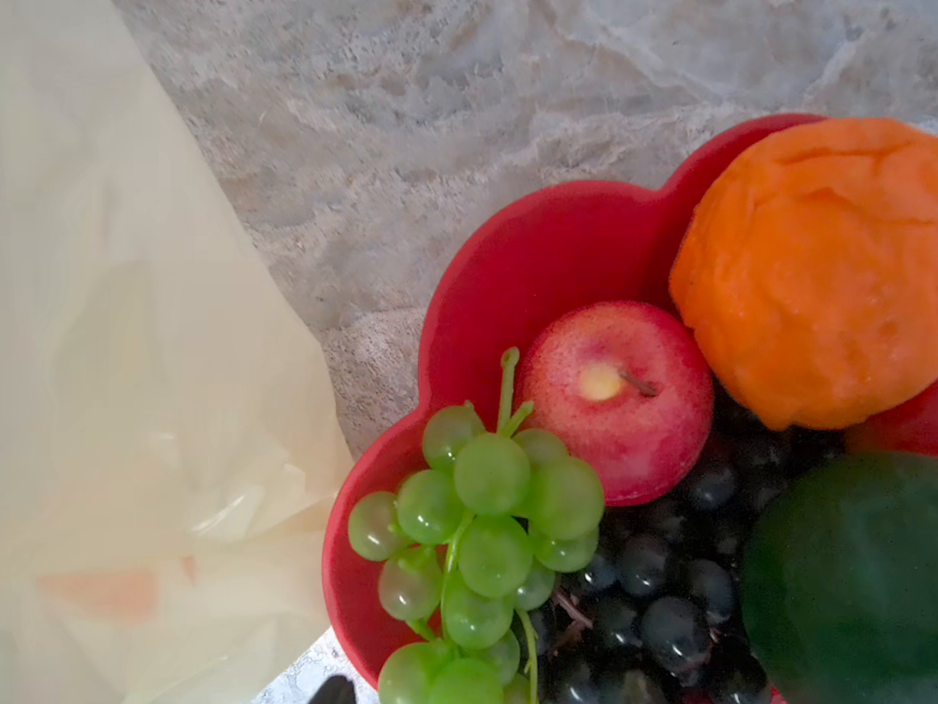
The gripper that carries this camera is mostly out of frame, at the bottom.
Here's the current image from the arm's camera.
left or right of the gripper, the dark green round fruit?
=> right
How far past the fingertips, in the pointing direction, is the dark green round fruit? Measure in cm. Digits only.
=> 1.8
